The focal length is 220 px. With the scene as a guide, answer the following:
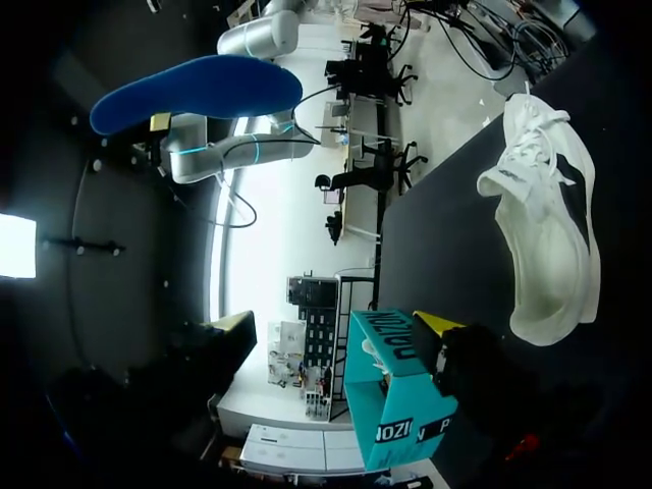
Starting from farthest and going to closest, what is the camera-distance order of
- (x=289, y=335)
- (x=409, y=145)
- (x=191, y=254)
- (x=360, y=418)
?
(x=191, y=254) > (x=289, y=335) > (x=409, y=145) > (x=360, y=418)

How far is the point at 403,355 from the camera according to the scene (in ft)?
1.06

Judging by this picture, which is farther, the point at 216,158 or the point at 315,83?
the point at 315,83

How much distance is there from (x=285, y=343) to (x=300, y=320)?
40.0 centimetres

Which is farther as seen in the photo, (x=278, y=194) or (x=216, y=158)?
(x=278, y=194)

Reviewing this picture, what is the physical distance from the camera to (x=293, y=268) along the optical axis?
10.047 ft

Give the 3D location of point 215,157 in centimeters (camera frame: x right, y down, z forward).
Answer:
(-29.5, -21.3, 46.9)

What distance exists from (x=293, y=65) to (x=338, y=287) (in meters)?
4.34

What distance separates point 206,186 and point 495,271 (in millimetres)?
3561

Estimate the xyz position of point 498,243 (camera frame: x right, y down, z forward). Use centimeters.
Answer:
(26.5, 0.6, 26.1)

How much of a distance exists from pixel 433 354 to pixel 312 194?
3187mm

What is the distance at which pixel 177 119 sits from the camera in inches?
13.42

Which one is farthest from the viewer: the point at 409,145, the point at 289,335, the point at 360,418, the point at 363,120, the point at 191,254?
the point at 363,120

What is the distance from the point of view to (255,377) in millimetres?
2943

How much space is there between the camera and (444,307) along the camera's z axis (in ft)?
1.30

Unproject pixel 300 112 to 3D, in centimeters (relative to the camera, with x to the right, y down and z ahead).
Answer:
(-51.8, -221.2, 324.0)

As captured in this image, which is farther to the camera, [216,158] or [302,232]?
[302,232]

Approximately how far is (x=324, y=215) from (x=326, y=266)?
29.30 inches

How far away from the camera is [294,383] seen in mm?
2979

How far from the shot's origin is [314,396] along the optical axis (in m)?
2.87

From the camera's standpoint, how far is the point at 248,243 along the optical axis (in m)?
3.05

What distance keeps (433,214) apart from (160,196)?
3328 mm

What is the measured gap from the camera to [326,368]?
9.150 ft
